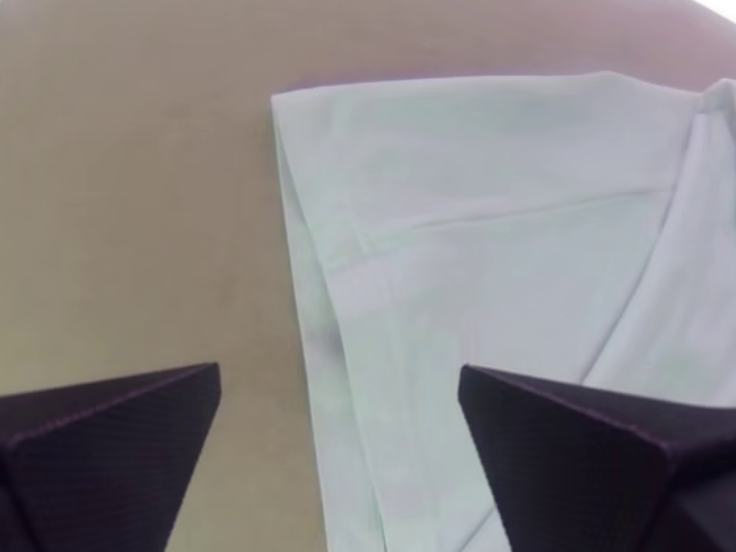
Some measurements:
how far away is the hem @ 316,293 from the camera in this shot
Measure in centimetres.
Close to 21.2 cm.
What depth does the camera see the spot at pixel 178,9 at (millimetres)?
It's 226 mm away.
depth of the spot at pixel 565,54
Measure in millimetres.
Roughly 254 mm.
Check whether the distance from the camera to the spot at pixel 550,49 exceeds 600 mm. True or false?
false
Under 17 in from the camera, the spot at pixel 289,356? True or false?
true
